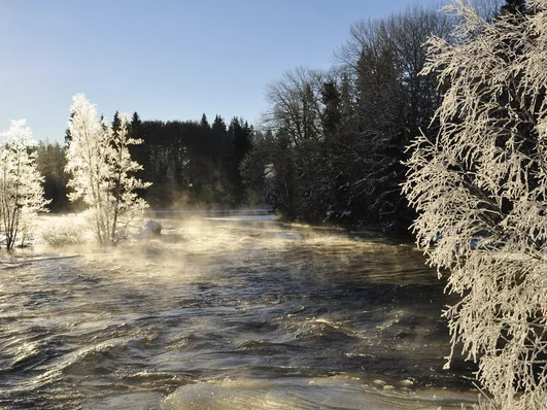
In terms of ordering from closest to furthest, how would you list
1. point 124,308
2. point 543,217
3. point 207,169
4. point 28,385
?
point 543,217
point 28,385
point 124,308
point 207,169

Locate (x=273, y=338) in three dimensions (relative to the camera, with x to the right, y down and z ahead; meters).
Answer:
(0.00, 2.37, 8.61)

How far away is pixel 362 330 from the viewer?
30.0 feet

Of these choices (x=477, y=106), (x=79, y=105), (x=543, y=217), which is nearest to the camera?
(x=543, y=217)

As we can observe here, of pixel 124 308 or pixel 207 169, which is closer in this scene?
pixel 124 308

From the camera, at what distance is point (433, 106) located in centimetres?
2770

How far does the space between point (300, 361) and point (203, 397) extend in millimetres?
1928

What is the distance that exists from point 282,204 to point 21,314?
3422cm

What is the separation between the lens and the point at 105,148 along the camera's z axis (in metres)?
24.0

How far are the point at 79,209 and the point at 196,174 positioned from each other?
53.3 ft

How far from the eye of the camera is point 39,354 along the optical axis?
7656mm

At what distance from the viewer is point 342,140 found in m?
33.6

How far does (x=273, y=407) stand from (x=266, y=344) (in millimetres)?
2549

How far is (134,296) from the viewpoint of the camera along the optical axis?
12083 mm

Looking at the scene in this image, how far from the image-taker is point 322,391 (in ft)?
20.2

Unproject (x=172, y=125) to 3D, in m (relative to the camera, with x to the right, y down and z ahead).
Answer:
(-14.21, -11.24, 68.27)

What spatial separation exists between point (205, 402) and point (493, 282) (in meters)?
3.62

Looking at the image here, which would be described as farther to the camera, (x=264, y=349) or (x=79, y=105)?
(x=79, y=105)

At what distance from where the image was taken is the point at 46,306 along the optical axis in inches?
432

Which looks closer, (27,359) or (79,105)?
(27,359)

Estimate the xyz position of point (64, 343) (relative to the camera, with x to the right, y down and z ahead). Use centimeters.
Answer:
(-355, 235, 823)

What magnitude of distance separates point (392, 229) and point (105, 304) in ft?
63.4

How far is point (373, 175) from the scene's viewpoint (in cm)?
2913
